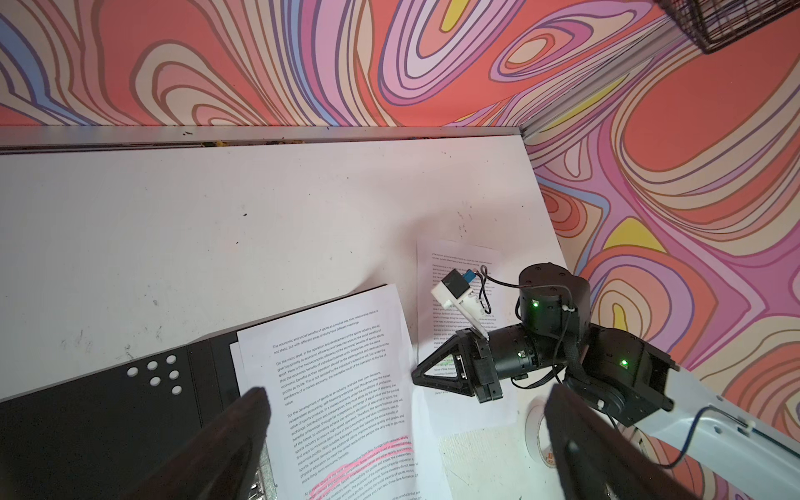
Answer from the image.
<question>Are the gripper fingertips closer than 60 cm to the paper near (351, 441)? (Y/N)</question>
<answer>Y</answer>
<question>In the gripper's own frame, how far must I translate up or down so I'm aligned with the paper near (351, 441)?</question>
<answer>28.6 cm down</answer>
